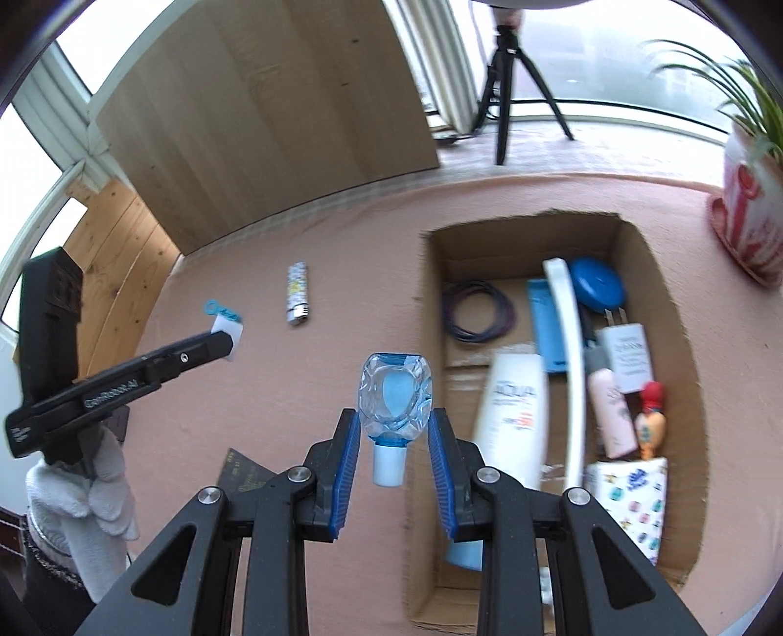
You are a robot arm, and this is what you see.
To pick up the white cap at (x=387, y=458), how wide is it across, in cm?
To grasp the white cap at (x=387, y=458), the gripper must open about 1.2 centimeters.
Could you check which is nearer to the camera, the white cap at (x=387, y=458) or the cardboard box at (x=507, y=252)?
The white cap at (x=387, y=458) and the cardboard box at (x=507, y=252) differ in depth, and the closer of them is the white cap.
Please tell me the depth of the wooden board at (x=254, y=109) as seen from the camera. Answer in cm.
From where the picture was taken, the wooden board at (x=254, y=109) is about 29.4 centimeters away.
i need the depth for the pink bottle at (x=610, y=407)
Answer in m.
In this image, the depth of the pink bottle at (x=610, y=407) is roughly 0.143 meters.
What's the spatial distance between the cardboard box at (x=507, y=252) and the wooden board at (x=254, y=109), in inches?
Between the cardboard box at (x=507, y=252) and the wooden board at (x=254, y=109), the distance is 15.1 inches.
